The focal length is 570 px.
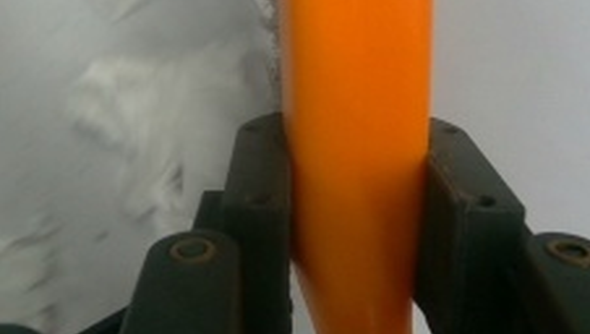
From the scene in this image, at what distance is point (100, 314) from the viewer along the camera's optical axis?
0.557 feet

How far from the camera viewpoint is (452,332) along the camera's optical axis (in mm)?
80

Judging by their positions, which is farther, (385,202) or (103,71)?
(103,71)

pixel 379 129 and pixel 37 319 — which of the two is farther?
pixel 37 319

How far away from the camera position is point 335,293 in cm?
9.5

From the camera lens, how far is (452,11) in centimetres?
18.3

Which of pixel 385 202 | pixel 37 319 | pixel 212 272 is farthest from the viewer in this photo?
pixel 37 319

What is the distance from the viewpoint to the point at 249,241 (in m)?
0.077

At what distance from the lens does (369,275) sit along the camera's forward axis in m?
0.093

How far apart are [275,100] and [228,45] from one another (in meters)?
0.023

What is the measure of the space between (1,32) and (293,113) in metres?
0.125

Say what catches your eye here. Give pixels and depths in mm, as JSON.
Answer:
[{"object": "orange handle", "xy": [351, 108], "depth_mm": 86}]

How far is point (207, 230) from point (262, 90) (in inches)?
4.11

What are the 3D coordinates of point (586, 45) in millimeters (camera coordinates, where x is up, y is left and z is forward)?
(41, -98, 188)

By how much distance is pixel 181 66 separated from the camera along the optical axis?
0.174 metres

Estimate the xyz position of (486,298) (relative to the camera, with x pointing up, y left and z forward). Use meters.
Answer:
(-0.018, -0.026, 0.079)

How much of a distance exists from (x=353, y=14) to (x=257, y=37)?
0.321 feet

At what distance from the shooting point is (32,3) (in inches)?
6.74
